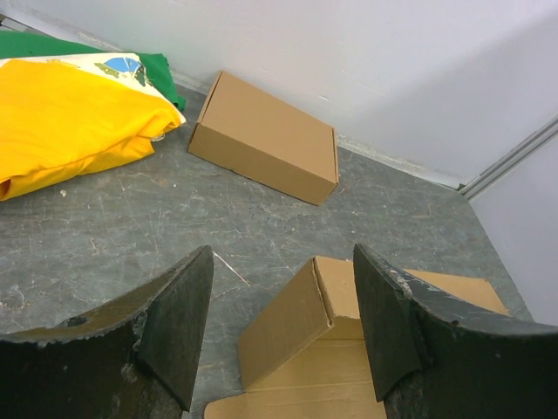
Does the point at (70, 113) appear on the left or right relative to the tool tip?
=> left
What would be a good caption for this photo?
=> A robot gripper hovers over an open cardboard box on a grey surface.
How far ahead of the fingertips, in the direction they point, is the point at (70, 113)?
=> about 28.3 centimeters
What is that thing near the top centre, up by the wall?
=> A closed cardboard box
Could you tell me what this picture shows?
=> A gripper's two dark fingers reach over a grey surface with cardboard boxes and a folded yellow, white and green cloth-like item, beside a white wall.
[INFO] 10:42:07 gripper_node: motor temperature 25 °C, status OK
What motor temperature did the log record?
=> 25 °C
